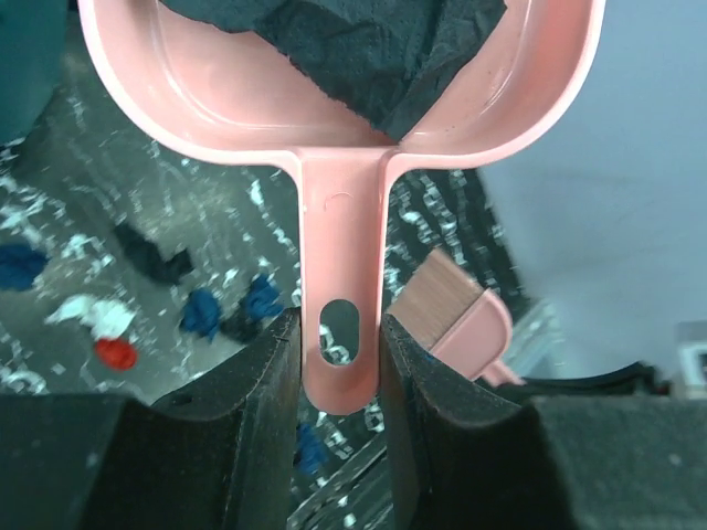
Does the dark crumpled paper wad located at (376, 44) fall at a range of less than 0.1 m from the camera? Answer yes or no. no
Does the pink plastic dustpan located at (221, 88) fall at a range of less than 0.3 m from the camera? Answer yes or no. yes
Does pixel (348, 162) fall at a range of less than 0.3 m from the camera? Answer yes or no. yes
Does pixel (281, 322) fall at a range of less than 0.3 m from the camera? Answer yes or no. yes
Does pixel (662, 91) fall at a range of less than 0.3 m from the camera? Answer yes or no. no
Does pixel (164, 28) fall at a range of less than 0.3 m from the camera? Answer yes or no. yes
